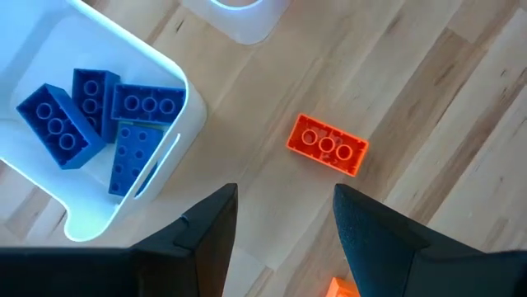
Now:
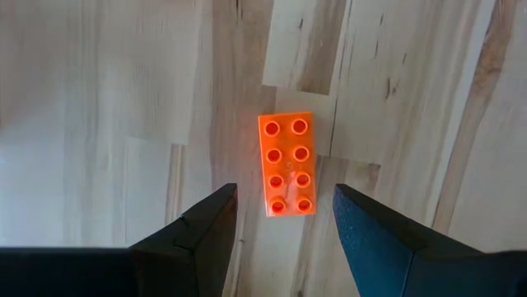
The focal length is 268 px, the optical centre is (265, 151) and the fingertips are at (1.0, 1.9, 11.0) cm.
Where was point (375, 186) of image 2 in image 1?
out of view
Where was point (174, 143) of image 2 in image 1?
[267, 266]
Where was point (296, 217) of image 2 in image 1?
out of view
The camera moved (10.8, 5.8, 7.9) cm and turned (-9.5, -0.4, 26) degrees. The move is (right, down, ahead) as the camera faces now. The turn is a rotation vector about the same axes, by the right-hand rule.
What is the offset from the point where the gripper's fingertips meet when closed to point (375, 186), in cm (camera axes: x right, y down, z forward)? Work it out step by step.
Same point in image 1: out of view, so can't triangulate
Depth ≈ 18.3 cm
Right of the camera = (x − centre x) × depth ÷ focal length = (375 − 265) × 18.3 ÷ 268 = 7.5 cm
Down from the camera = (y − centre y) × depth ÷ focal length = (186 − 151) × 18.3 ÷ 268 = 2.4 cm
Offset = (right, down, depth) − fingertips = (7.5, 2.4, 18.3) − (1.0, 1.9, 11.0) = (6.5, 0.5, 7.3) cm
Between the fingers? no
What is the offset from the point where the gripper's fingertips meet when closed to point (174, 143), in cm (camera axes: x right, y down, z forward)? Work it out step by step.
Same point in image 1: (267, 266)
Lens distortion: small
With the camera's turn undone = (267, 266) rotated by (9.5, 0.4, -26) degrees = (307, 206)
Disparity in x = 307 − 174 = 133 px
Pixels from centre = 307 − 265 = 42 px
Depth = (focal length × move right − pixels from centre × move ahead) ÷ disparity = (268 × 10.8 − 42 × 7.9) ÷ 133 = (2894.4 − 331.8) ÷ 133 = 2562.6 ÷ 133 = 19.3 cm
Right of the camera = (x − centre x) × depth ÷ focal length = (174 − 265) × 19.3 ÷ 268 = -6.6 cm
Down from the camera = (y − centre y) × depth ÷ focal length = (143 − 151) × 19.3 ÷ 268 = -0.6 cm
Offset = (right, down, depth) − fingertips = (-6.6, -0.6, 19.3) − (1.0, 1.9, 11.0) = (-7.6, -2.5, 8.3) cm
Between the fingers? no
